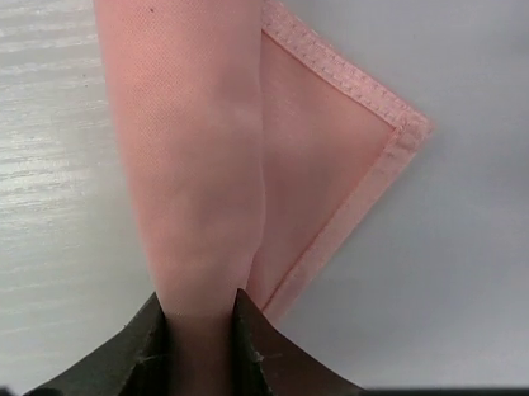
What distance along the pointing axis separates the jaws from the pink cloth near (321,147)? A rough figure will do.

Around 31mm

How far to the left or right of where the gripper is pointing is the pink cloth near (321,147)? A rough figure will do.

Right by 37mm

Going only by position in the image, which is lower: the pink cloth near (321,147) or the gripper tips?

The gripper tips

